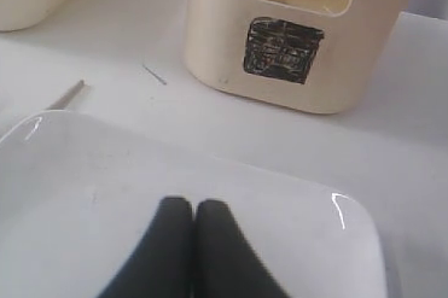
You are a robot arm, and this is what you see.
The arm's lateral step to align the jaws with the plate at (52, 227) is 78 mm to the left.
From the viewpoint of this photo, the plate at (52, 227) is 338 mm away.
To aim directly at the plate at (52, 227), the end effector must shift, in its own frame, down.
